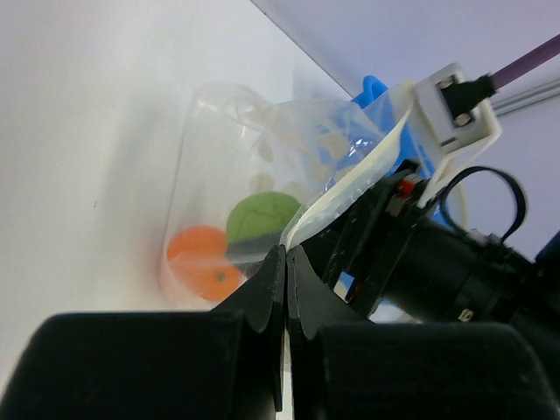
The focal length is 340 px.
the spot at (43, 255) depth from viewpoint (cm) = 27.1
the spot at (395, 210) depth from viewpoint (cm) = 17.2
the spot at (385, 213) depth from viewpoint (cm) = 17.6
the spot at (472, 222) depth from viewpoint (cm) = 83.0
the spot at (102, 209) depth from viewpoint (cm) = 31.4
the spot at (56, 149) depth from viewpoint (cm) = 29.7
